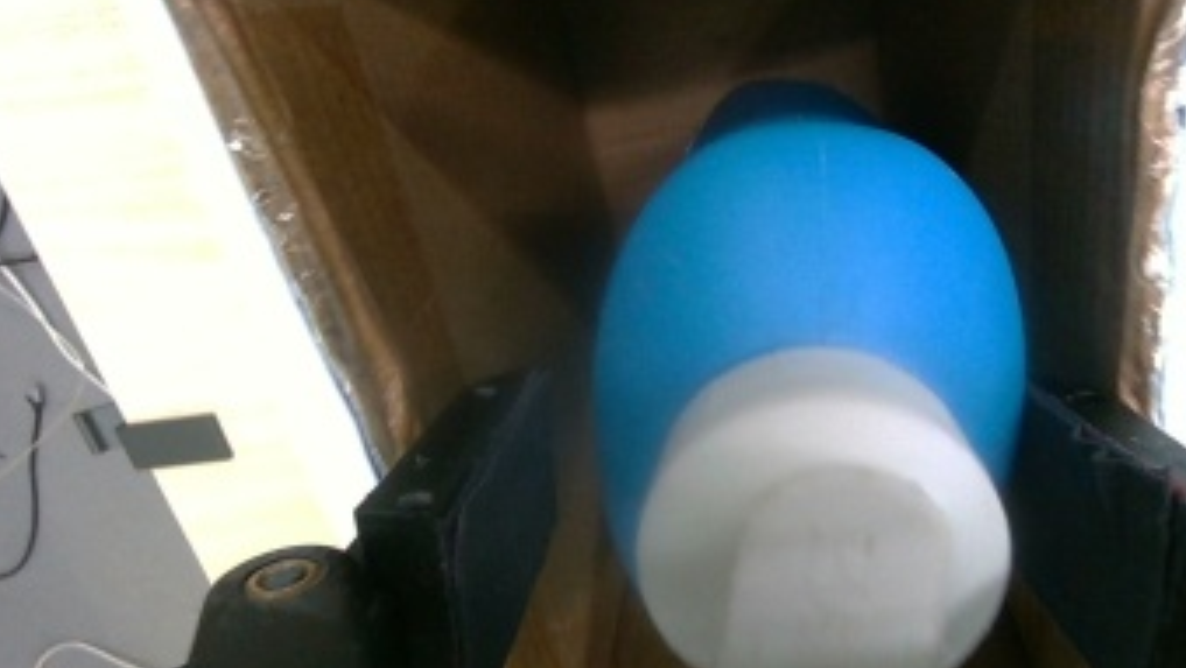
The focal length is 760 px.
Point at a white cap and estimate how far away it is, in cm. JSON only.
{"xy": [823, 564], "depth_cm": 6.3}
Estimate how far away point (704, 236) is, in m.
0.080
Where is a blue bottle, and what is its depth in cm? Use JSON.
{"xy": [799, 351], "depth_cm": 7.2}
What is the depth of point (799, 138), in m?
0.084
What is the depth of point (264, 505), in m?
0.319
